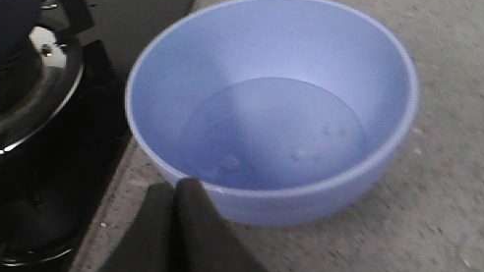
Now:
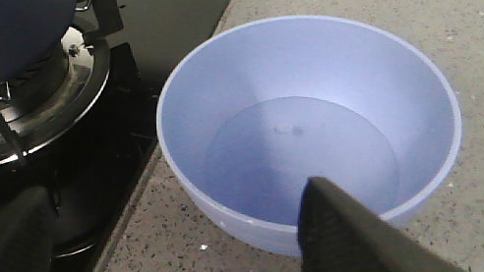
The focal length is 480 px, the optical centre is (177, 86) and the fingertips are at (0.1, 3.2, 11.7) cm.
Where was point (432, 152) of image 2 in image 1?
[391, 115]
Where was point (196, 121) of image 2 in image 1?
[167, 106]
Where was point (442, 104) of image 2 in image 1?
[398, 68]
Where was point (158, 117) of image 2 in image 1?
[127, 103]
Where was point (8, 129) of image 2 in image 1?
out of view
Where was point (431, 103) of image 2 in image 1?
[391, 72]
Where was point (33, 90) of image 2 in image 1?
[6, 89]
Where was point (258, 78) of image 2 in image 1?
[226, 60]
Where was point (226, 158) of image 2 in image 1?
[200, 140]
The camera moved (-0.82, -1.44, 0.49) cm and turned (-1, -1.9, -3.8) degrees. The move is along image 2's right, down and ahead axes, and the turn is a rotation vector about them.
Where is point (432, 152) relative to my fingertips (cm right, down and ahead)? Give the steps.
Match in image 1: (391, 115)
Lens distortion: small
Without the rotation = (391, 115) rotated by (1, 1.9, 3.8) degrees = (408, 122)
Parallax in y = 122 - 152 = -30 px
Pixels from centre = 122 - 86 = 36 px
Depth = (focal length * move down - pixels from centre * move ahead) / parallax = (480 * (-1.44) - 36 * 0.49) / (-30) = (-691.2 - 17.64) / (-30) = -708.84 / (-30) = 23.6 cm
Right of the camera = (x - centre x) * depth / focal length = (432 - 177) * 23.6 / 480 = 12.5 cm
Down from the camera = (y - centre y) * depth / focal length = (152 - 86) * 23.6 / 480 = 3.2 cm
From the fingertips = (right, down, depth) - fingertips = (12.5, 3.2, 23.6) - (0.1, 3.2, 11.7) = (12.4, 0.0, 11.9) cm
Between the fingers? no
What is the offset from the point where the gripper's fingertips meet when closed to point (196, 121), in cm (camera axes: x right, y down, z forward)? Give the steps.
Match in image 1: (167, 106)
Lens distortion: small
Without the rotation = (167, 106) rotated by (1, 1.9, 3.8) degrees = (182, 97)
Parallax in y = 97 - 121 = -24 px
Pixels from centre = 97 - 86 = 11 px
Depth = (focal length * move down - pixels from centre * move ahead) / parallax = (480 * (-1.44) - 11 * 0.49) / (-24) = (-691.2 - 5.39) / (-24) = -696.59 / (-24) = 29.0 cm
Right of the camera = (x - centre x) * depth / focal length = (196 - 177) * 29.0 / 480 = 1.1 cm
Down from the camera = (y - centre y) * depth / focal length = (121 - 86) * 29.0 / 480 = 2.1 cm
From the fingertips = (right, down, depth) - fingertips = (1.1, 2.1, 29.0) - (0.1, 3.2, 11.7) = (1.0, -1.1, 17.3) cm
Between the fingers? no
